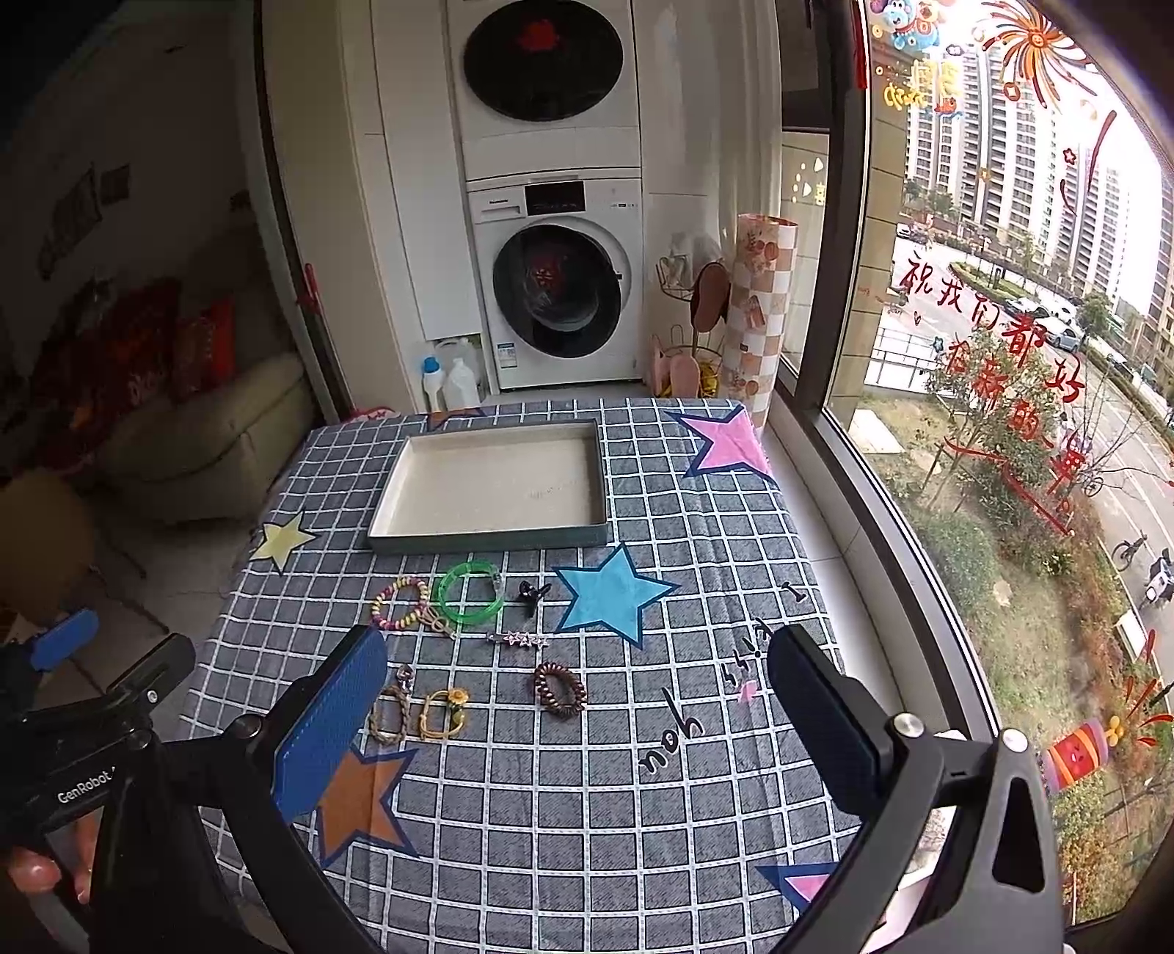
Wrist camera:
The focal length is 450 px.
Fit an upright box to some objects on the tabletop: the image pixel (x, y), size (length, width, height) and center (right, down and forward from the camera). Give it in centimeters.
1. brown coiled hair tie: [574, 704]; [5.4, 3.8, 1.7]; [-2.5, 19.5, 38.3] cm
2. shallow rectangular tray: [541, 485]; [30.5, 22.8, 3.5]; [-13.0, 0.7, 58.7] cm

